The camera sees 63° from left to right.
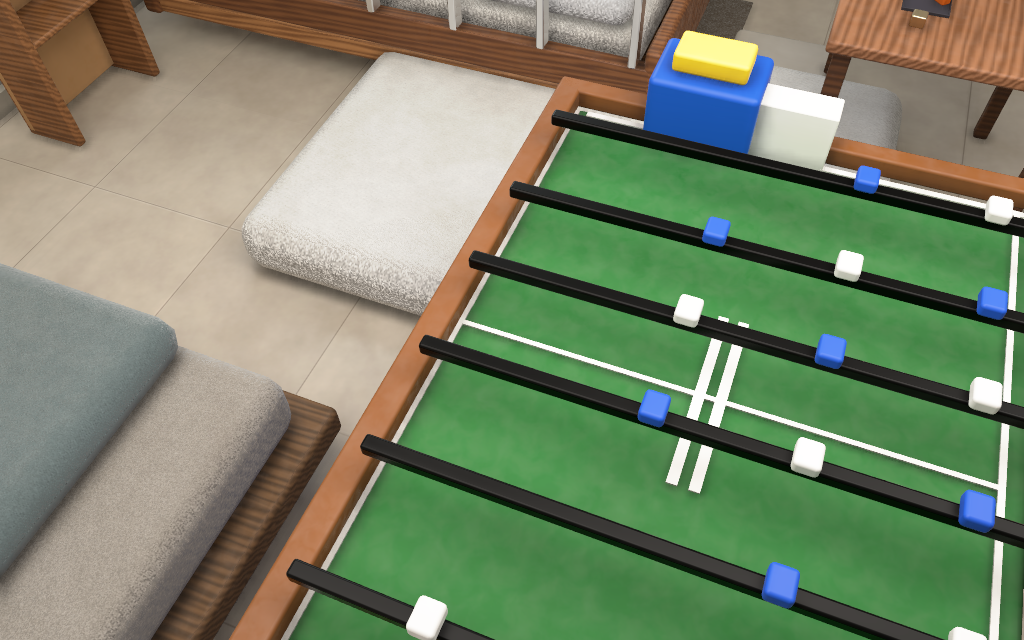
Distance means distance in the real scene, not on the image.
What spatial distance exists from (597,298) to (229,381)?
3.400 ft

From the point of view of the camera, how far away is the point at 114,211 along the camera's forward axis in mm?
3077

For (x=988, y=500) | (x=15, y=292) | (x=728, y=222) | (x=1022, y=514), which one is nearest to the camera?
(x=988, y=500)

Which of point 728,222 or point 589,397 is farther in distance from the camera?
point 728,222

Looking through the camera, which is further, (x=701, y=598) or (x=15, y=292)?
(x=15, y=292)

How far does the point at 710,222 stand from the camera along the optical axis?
161.8 cm

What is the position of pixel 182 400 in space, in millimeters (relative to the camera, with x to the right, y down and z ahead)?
(-811, 198, 2061)

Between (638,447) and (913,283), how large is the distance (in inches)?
27.69

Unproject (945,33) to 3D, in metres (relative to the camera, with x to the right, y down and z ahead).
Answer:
(1.180, -0.780, 2.279)

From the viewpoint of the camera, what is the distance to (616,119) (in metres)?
2.046

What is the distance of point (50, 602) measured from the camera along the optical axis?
5.768ft

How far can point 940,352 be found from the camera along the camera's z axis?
160.9cm

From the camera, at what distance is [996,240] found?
70.21 inches

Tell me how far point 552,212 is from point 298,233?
1.132 metres

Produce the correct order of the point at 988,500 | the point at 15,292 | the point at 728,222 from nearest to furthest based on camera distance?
the point at 988,500, the point at 728,222, the point at 15,292

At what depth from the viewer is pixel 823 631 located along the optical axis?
1.294 meters

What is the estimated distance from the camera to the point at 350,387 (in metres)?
2.576

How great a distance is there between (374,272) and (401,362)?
3.608ft

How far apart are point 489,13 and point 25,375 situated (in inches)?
77.81

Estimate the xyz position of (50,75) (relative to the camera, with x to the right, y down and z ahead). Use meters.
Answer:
(-1.830, -0.970, 3.322)

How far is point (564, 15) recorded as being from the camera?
2988 millimetres

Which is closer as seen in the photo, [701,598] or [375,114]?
[701,598]

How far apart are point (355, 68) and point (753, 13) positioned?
70.38 inches
